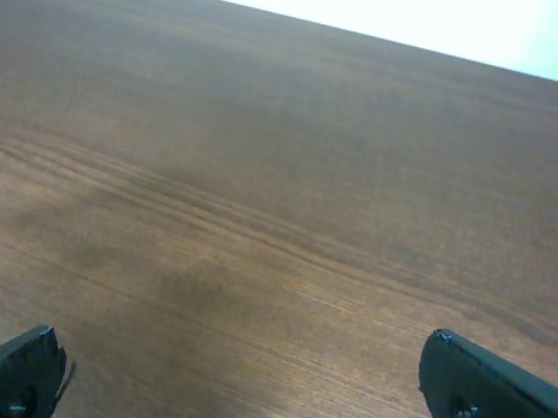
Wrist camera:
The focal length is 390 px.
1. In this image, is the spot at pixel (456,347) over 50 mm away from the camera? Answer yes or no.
Yes
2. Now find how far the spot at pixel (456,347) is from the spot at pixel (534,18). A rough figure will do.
576 mm
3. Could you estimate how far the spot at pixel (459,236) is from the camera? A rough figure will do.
321 mm
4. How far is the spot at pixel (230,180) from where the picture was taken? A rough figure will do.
320 mm
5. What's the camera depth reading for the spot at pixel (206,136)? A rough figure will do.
353 mm
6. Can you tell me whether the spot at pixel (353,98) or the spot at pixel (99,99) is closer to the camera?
The spot at pixel (99,99)
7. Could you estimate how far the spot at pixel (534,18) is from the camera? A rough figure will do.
514 mm
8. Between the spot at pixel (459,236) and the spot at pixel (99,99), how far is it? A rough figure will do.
344 mm
